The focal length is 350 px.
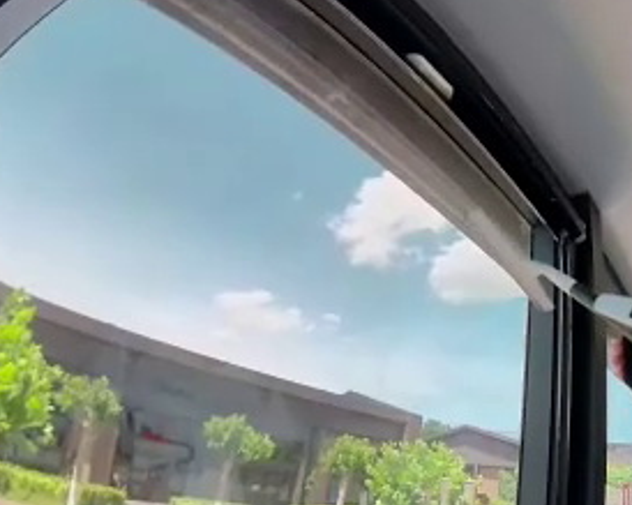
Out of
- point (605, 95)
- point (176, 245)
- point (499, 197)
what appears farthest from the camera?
point (499, 197)

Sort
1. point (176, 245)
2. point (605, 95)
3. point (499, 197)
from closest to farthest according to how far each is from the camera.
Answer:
point (176, 245)
point (605, 95)
point (499, 197)

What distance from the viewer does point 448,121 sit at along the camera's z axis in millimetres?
564

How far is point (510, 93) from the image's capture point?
56.7 centimetres

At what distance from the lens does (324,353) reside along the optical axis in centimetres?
37.1

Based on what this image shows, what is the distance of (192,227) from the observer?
0.36m

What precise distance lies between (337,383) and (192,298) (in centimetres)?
16.4

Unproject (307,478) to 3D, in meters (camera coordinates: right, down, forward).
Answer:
(-0.024, 0.216, 0.314)

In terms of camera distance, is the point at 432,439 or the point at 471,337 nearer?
the point at 432,439

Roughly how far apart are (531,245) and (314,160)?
473mm

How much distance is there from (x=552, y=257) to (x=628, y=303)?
356mm

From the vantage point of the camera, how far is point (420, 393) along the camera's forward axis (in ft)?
1.33

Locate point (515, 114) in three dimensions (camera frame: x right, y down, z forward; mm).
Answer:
(336, -281, 594)

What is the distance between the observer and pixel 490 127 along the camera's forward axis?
1.579 feet

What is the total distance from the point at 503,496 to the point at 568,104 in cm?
69.6

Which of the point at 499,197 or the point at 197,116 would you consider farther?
the point at 499,197

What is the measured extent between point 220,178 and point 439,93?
0.959 feet

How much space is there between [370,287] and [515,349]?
1.015 feet

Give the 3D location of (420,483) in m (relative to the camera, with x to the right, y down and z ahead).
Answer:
(0.109, 0.279, 0.357)

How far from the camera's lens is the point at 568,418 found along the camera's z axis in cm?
39.8

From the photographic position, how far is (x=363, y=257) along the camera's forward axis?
1.440 ft

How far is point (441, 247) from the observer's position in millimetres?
512

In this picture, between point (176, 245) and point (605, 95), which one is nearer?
point (176, 245)
